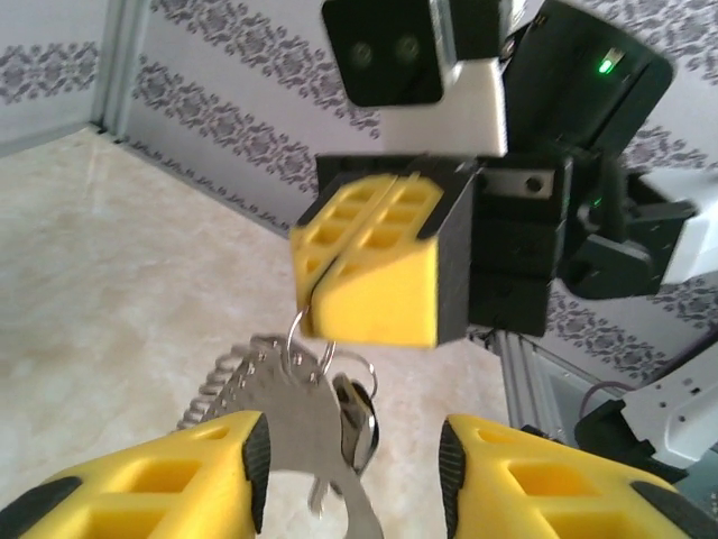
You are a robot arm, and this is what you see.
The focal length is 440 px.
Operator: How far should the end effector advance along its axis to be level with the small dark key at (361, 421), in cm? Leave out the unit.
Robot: 2.1
